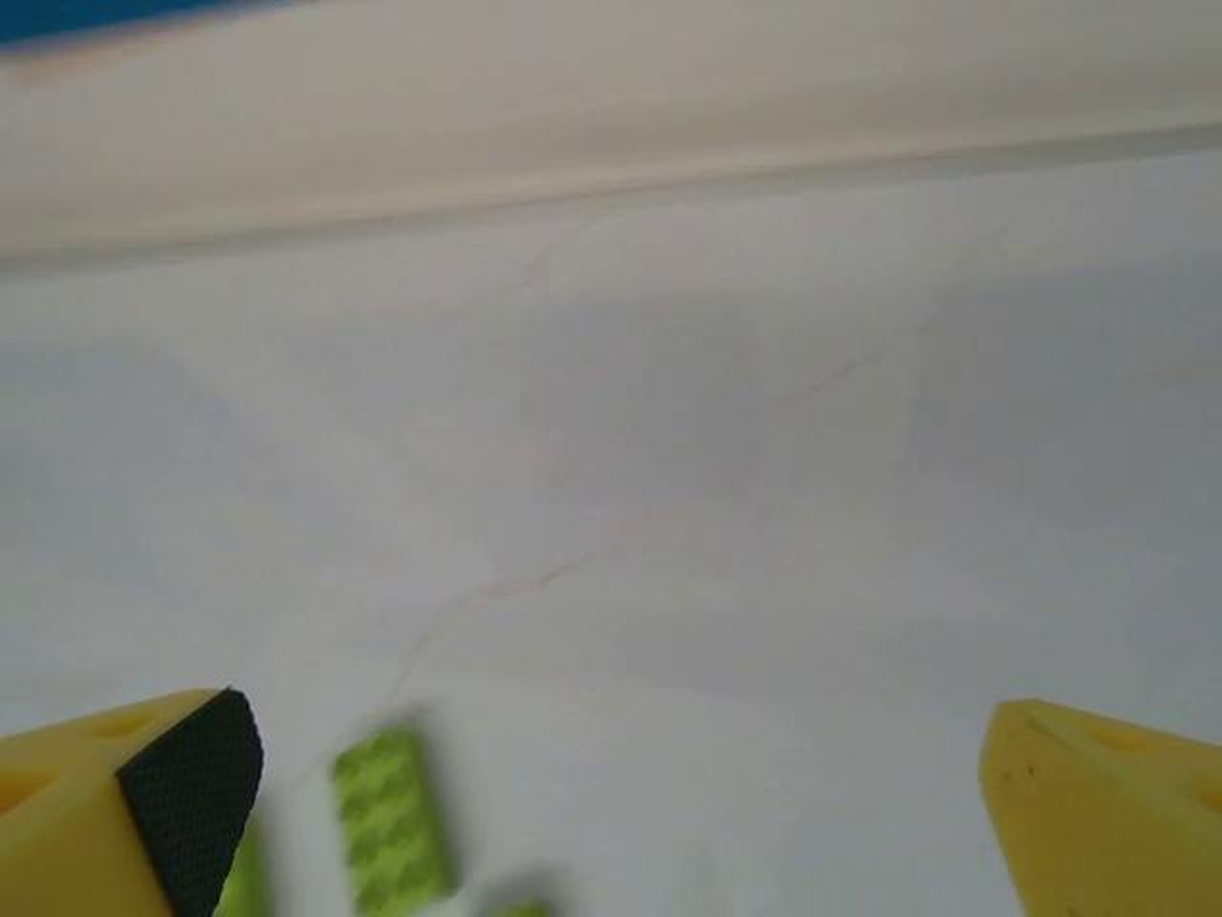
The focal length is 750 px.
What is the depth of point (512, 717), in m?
0.305
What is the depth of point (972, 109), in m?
0.396
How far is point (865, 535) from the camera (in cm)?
30.7
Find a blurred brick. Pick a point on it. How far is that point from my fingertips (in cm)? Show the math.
Where the fingertips would meet: at (618, 727), depth ≈ 9.4 cm
Blurred brick: at (392, 824), depth ≈ 27.7 cm
Forward = object depth − fingertip depth = 27.7 − 9.4 = 18.3 cm
Right of the fingertips ≈ -8.1 cm
Down from the fingertips ≈ 10.2 cm
Total distance = √(forward² + right² + down²) = √(18.3² + (-8.1)² + 10.2²) = 22.5 cm
